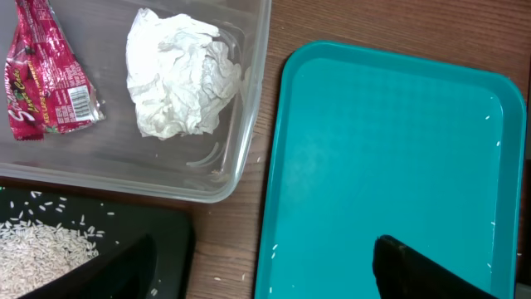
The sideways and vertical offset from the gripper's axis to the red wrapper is 20 cm to the left and 0 cm up.
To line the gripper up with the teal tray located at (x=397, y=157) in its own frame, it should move 15 cm to the right and 7 cm down.
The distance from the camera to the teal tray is 31 cm.
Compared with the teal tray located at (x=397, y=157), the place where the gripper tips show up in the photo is lower.
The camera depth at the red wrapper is 25 cm.
